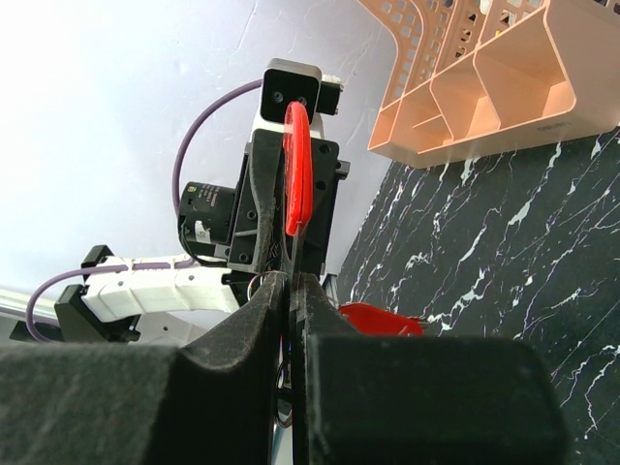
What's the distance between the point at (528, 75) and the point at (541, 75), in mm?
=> ~10 millimetres.
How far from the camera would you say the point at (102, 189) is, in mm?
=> ~744 millimetres.
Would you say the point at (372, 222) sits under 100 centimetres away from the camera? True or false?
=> True.
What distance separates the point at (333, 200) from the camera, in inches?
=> ~10.9 inches.
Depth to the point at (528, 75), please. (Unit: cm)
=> ~35.2 centimetres.
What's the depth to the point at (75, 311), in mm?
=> ~419 millimetres.
